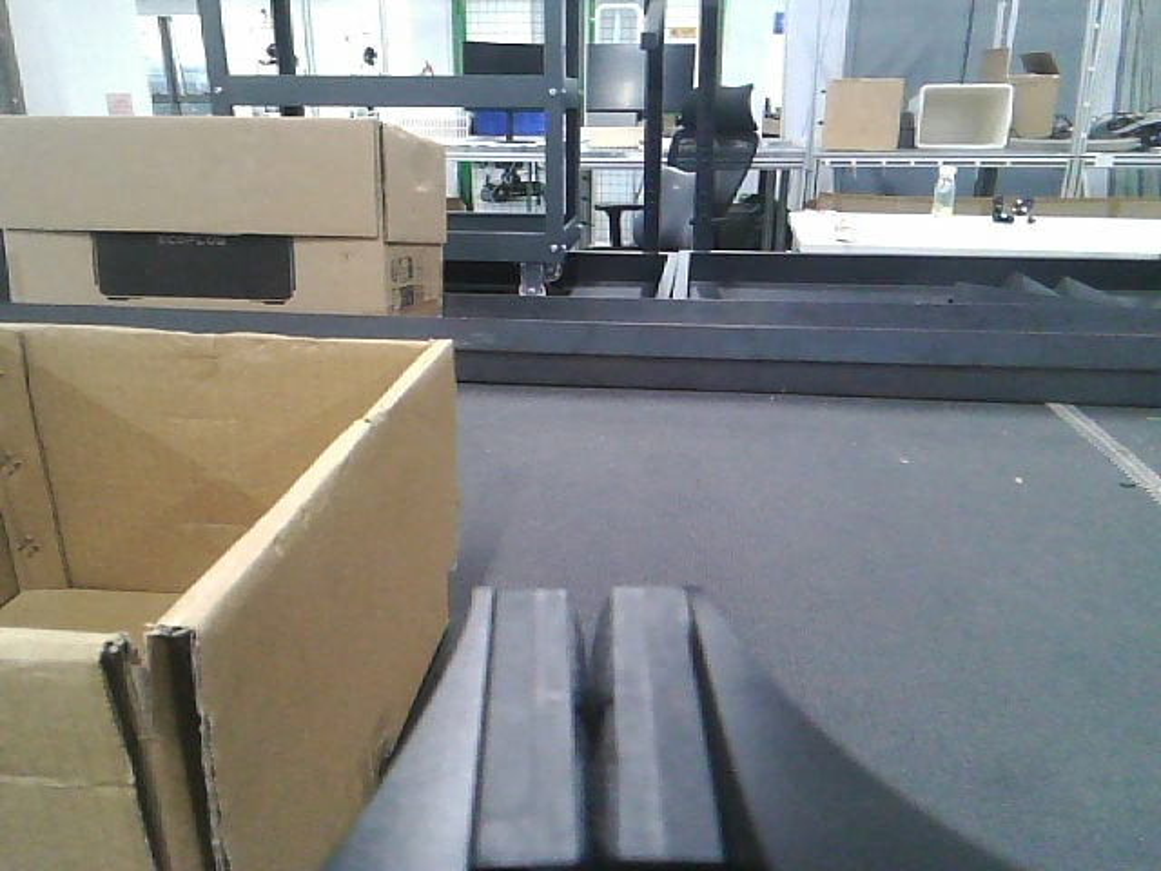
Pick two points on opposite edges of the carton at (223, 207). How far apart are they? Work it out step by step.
Actual span ≈ 21.6 cm
Opposite edges: (223, 118), (223, 307)
Span in pixels = 307 − 118 = 189 px
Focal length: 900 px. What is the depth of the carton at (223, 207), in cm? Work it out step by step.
Distance = focal length × actual span ÷ span in pixels = 900 × 21.6 ÷ 189 = 102.9 cm
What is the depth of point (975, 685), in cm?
53.4
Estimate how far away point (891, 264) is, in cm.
189.1
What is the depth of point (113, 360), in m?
0.553
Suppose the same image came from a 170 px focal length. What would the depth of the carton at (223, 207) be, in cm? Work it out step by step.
Distance = focal length × actual span ÷ span in pixels = 170 × 21.6 ÷ 189 = 19.4 cm
